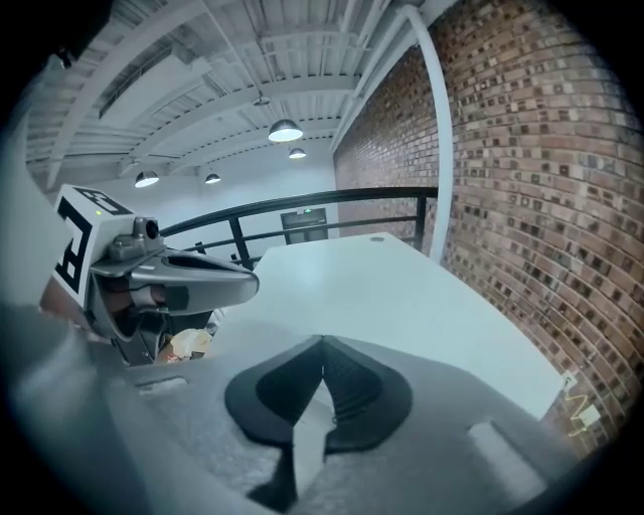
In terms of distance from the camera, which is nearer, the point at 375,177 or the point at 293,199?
the point at 293,199

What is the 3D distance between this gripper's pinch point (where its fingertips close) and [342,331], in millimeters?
177

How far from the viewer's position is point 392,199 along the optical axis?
1772 mm

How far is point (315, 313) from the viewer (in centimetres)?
31.1

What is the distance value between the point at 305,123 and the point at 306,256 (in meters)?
4.509

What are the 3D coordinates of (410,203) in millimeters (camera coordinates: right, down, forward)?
(916, -586, 1434)

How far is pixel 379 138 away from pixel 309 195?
167.1 cm

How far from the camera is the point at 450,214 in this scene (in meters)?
0.924

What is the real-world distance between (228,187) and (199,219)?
18.554 ft

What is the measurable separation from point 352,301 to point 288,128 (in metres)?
2.316

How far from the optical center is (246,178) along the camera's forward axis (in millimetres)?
5069

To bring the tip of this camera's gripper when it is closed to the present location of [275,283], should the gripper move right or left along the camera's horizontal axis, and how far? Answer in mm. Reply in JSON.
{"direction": "left", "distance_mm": 136}

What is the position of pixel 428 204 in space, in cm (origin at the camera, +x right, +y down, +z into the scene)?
(92.4, -48.1, 115.0)

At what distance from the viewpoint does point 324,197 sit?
0.942 meters

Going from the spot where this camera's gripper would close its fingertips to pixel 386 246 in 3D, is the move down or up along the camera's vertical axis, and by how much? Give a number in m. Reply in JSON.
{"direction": "up", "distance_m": 0.101}

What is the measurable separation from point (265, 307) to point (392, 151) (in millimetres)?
2037

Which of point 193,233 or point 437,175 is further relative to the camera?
point 193,233

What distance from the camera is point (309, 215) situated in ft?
19.943

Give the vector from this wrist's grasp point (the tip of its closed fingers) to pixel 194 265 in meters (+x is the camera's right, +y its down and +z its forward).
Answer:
(-0.125, -0.047, 0.023)

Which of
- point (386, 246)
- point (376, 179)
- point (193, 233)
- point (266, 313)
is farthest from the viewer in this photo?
point (193, 233)

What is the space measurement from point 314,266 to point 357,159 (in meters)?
3.113

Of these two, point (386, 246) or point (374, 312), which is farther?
point (386, 246)

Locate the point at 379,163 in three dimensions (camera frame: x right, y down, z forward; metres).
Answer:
(0.801, -1.360, 1.886)

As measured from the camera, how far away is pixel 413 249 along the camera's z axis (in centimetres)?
52.4

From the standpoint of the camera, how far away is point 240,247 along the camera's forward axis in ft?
3.498

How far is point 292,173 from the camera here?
521.0 cm

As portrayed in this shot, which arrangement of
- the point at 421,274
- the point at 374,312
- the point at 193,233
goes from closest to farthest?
1. the point at 374,312
2. the point at 421,274
3. the point at 193,233
